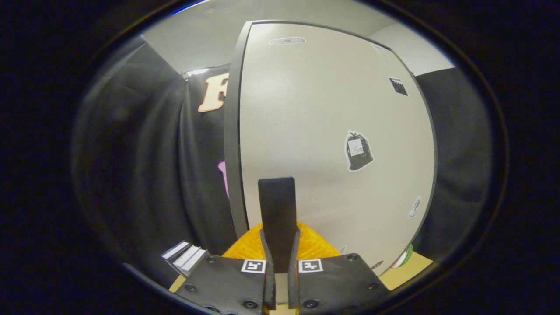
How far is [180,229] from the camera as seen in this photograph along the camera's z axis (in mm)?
594

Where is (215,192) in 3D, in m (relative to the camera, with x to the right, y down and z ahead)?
(-0.347, 0.172, 0.668)

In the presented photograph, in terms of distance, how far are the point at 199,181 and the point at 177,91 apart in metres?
0.683

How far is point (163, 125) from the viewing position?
563 mm

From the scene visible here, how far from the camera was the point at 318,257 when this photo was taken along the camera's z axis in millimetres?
75

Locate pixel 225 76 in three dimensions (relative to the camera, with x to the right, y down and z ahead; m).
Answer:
(-0.350, -0.600, 0.658)

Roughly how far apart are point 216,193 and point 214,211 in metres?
0.121

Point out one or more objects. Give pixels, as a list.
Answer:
- closed shoe cabinet door (332, 145)

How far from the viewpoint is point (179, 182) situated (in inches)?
26.80

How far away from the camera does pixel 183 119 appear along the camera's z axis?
0.684m

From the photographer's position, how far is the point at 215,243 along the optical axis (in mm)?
660

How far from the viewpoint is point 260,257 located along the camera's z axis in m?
0.075

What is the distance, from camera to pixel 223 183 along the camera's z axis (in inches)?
26.22

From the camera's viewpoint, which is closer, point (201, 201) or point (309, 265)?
point (309, 265)

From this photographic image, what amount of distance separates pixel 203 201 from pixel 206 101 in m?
0.645

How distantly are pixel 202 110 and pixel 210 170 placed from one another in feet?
1.307

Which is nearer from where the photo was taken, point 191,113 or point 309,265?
point 309,265

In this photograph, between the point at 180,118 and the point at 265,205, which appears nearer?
the point at 265,205
